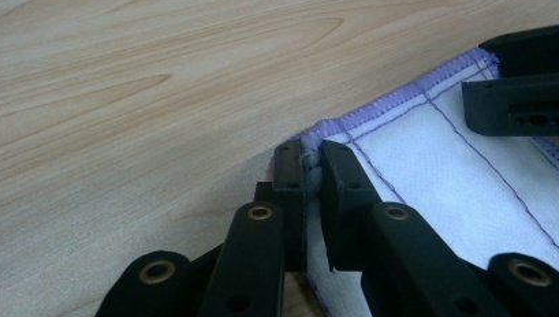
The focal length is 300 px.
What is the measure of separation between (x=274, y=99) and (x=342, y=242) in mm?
74

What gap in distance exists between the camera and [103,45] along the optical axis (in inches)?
5.08

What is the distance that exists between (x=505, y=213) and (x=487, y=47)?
0.083 m

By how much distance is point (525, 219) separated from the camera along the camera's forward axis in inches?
3.95

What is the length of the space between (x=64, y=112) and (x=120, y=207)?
0.045 metres

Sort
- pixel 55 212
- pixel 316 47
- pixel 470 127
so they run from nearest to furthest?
pixel 55 212
pixel 470 127
pixel 316 47

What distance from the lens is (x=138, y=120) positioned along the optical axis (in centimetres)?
11.5

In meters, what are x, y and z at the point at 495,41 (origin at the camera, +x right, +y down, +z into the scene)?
(0.101, -0.055, 0.136)

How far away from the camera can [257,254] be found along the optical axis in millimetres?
58

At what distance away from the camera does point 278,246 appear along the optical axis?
0.060m

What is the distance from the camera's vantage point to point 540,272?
0.053 meters

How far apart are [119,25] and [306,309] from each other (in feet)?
0.466

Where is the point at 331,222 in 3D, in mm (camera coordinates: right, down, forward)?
(14, 17, 80)

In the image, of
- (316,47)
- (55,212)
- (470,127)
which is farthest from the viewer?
(316,47)

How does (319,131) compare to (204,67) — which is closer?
(319,131)

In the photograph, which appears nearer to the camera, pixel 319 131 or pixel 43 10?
pixel 319 131

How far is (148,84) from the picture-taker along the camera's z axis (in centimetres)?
12.3

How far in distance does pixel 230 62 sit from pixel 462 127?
4.11 inches

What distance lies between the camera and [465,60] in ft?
0.444

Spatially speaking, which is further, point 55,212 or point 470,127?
point 470,127

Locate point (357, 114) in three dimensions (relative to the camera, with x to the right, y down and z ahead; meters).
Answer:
(0.030, -0.017, 0.115)

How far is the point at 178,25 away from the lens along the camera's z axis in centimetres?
14.2

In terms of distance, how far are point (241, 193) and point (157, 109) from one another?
48 mm
